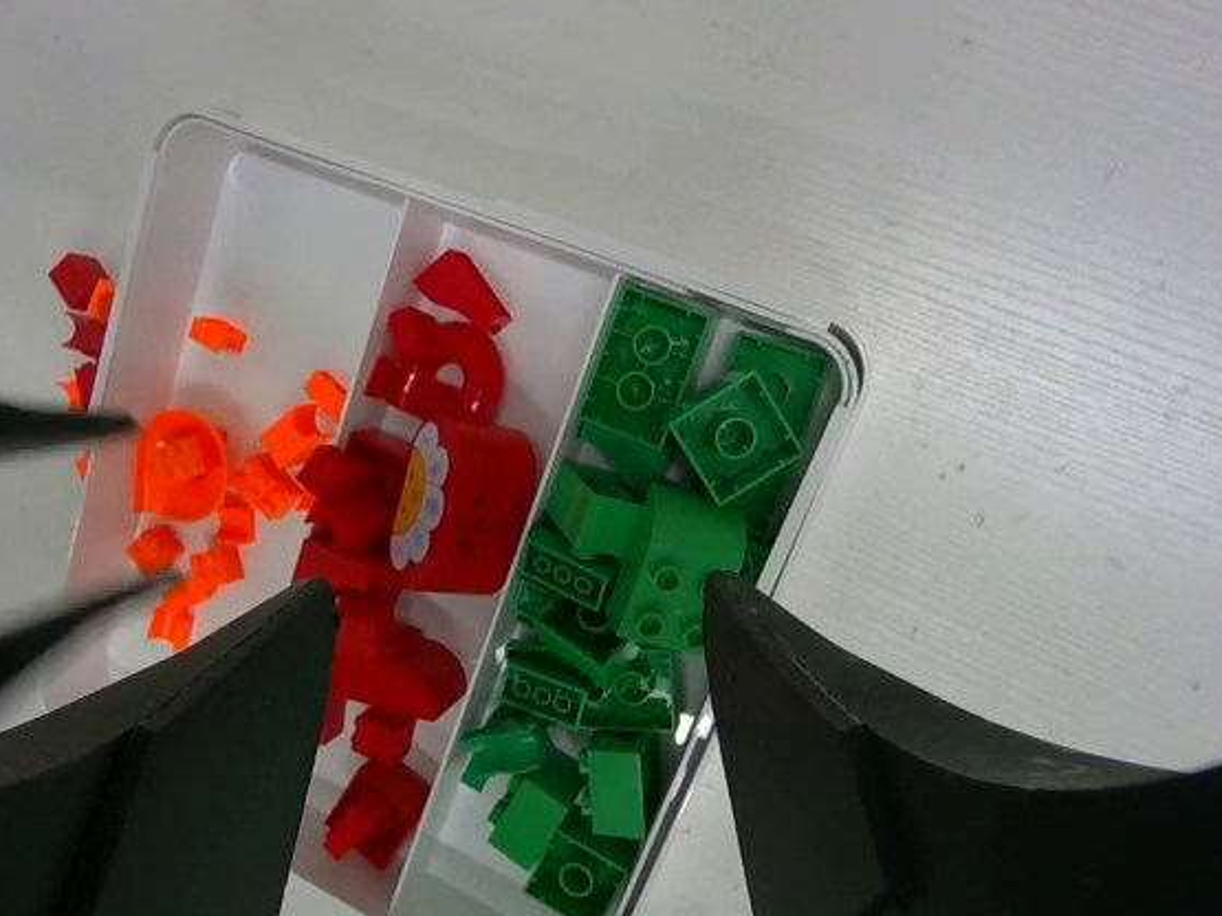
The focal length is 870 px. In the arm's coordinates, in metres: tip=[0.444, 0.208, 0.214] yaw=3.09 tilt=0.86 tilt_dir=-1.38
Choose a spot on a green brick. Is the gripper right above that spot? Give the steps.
Green brick: pixel (736, 441)
Where the gripper would land: (647, 522)
Error right in the image ≈ 0.026 m
Error up in the image ≈ 0.025 m
Image right, in the arm's axes = (cos(yaw), sin(yaw)) = (cos(3.09), sin(3.09)) = (-0.999, 0.052)
Image up, in the arm's axes = (-sin(yaw), cos(yaw)) = (-0.052, -0.999)
Move = error right × image right + error up × image up = 0.026 × (-0.999, 0.052) + 0.025 × (-0.052, -0.999) = (-0.027, -0.024) m
Target = tip + move = (0.444, 0.208) + (-0.027, -0.024) = (0.417, 0.184) m
Length of the move = √((-0.027)² + (-0.024)²) = 0.036 m
Lined up (within 0.02 m)? 0.036 ≥ 0.02, so no
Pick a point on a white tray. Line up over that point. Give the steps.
White tray: pixel (267, 234)
Where the gripper would land: (647, 522)
Error right in the image ≈ -0.163 m
Error up in the image ≈ 0.113 m
Image right, in the arm's axes = (cos(yaw), sin(yaw)) = (cos(3.09), sin(3.09)) = (-0.999, 0.052)
Image up, in the arm's axes = (-sin(yaw), cos(yaw)) = (-0.052, -0.999)
Move = error right × image right + error up × image up = -0.163 × (-0.999, 0.052) + 0.113 × (-0.052, -0.999) = (0.157, -0.121) m
Target = tip + move = (0.444, 0.208) + (0.157, -0.121) = (0.601, 0.087) m
Length of the move = √(0.157² + (-0.121)²) = 0.198 m
Lined up to begin with (within 0.02 m)? 0.198 ≥ 0.02, so no
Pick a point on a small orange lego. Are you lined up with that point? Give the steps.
Small orange lego: pixel (219, 333)
Where the gripper would land: (647, 522)
Error right in the image ≈ -0.180 m
Error up in the image ≈ 0.072 m
Image right, in the arm's axes = (cos(yaw), sin(yaw)) = (cos(3.09), sin(3.09)) = (-0.999, 0.052)
Image up, in the arm's axes = (-sin(yaw), cos(yaw)) = (-0.052, -0.999)
Move = error right × image right + error up × image up = -0.180 × (-0.999, 0.052) + 0.072 × (-0.052, -0.999) = (0.176, -0.081) m
Target = tip + move = (0.444, 0.208) + (0.176, -0.081) = (0.620, 0.127) m
Length of the move = √(0.176² + (-0.081)²) = 0.194 m
Lined up (within 0.02 m)? 0.194 ≥ 0.02, so no
